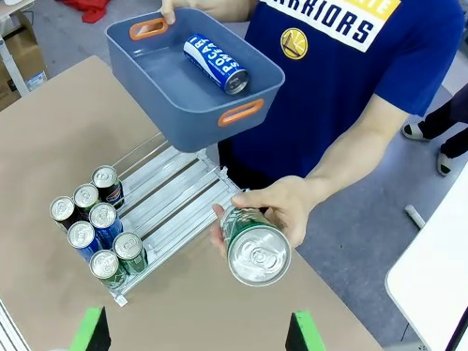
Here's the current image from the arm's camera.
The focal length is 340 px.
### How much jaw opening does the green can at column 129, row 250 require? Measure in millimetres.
46 mm

